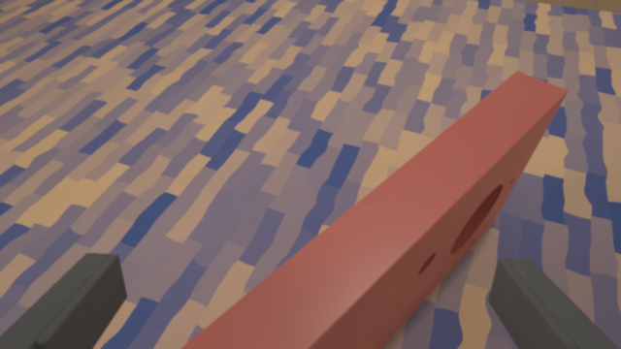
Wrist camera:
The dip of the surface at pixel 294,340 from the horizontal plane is 0°.
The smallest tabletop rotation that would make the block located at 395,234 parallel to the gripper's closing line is 44°.
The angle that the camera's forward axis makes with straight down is 42°.
